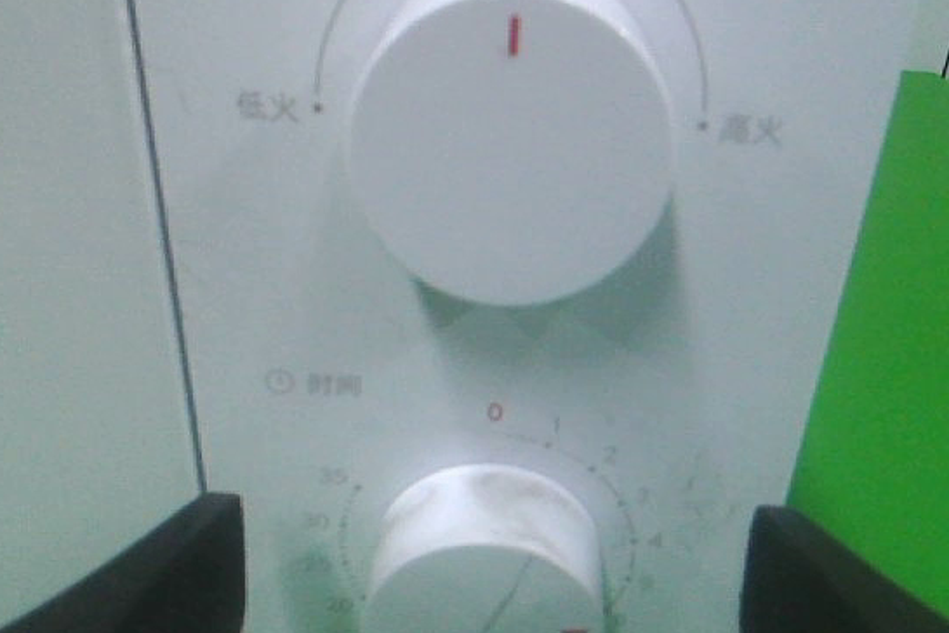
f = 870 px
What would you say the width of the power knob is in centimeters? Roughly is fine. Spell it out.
three centimetres
